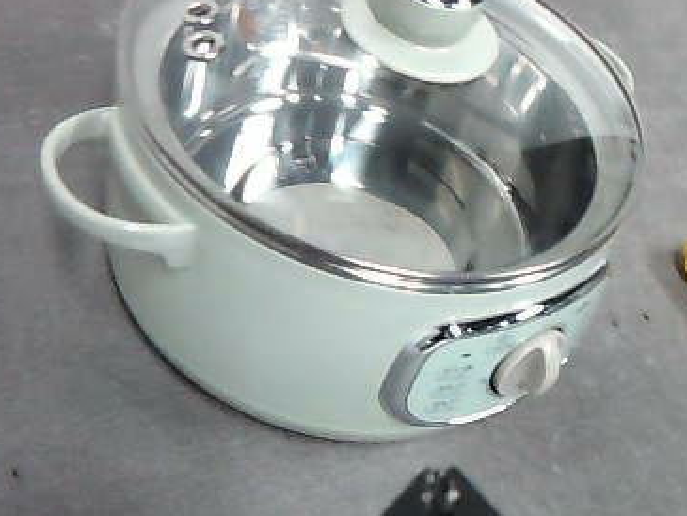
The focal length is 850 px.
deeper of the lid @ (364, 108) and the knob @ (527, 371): lid
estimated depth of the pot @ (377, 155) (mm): 506
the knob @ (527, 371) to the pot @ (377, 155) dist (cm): 19
